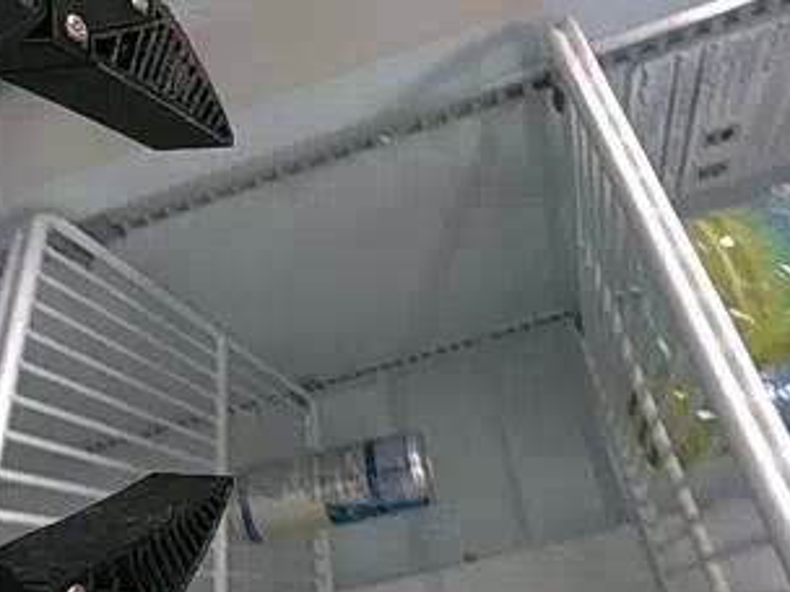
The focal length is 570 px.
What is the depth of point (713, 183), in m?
0.400
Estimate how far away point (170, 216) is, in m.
0.325
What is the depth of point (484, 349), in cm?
56.0
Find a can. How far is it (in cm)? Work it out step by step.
Location: (362, 481)
Endpoints: (235, 514), (429, 466)
Size in pixels = √((429 − 235)² + (514 − 466)²) = 200 px
Real size ≈ 13.0 cm
Depth = focal length × real size ÷ size in pixels = 570 × 13.0 ÷ 200 = 37.0 cm
